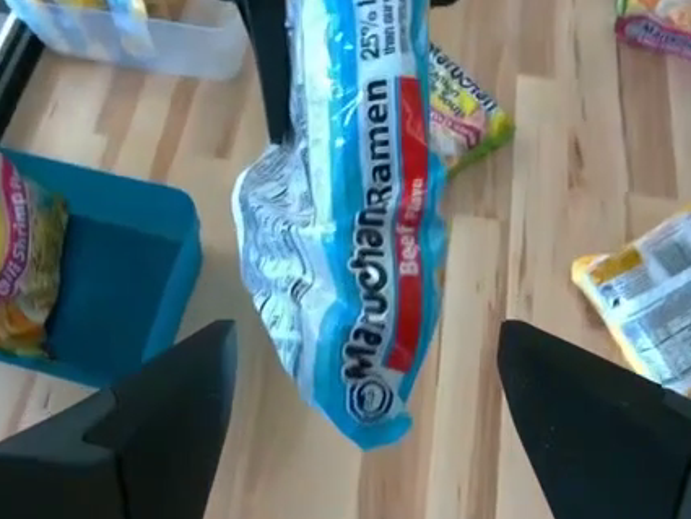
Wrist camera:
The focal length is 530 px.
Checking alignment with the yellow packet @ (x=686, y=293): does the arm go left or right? right
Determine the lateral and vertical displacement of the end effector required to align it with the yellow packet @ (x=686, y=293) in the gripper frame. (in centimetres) right by 22.8, down by 8.7
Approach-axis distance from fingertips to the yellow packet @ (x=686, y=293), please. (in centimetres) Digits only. 22.2
